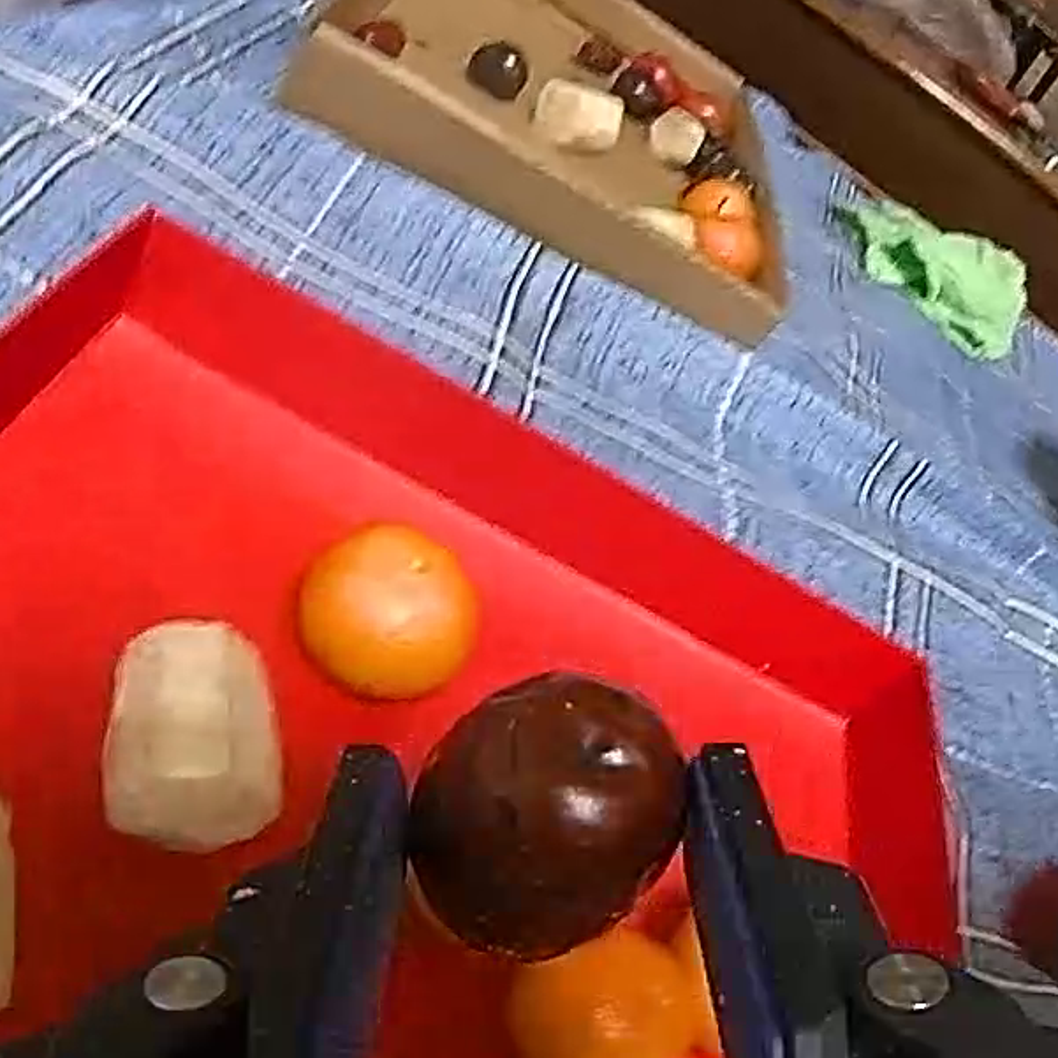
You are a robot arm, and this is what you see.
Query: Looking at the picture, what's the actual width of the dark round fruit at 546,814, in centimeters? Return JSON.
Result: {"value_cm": 2.7}
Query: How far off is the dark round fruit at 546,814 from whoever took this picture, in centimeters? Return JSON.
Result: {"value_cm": 10.3}
